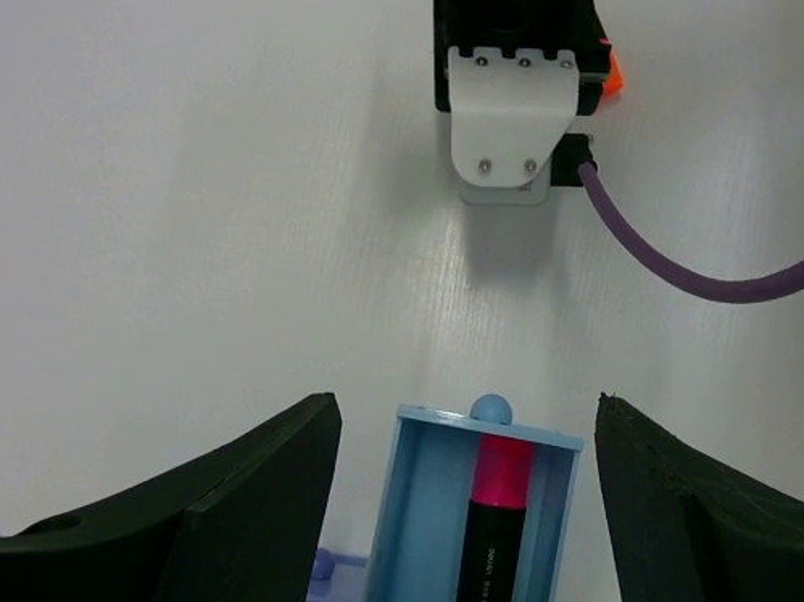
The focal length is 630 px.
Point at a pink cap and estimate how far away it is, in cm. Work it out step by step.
Position in the image: (503, 461)
Opposite edges: (476, 468), (529, 476)
Span in the image = sqrt((529 - 476)^2 + (476 - 468)^2) = 54 px
True span: about 2.5 cm
Distance = focal length * true span / span in the image = 630 * 2.5 / 54 = 29.2 cm
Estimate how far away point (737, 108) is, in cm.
41.7
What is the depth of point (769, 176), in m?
0.41
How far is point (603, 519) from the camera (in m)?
0.39
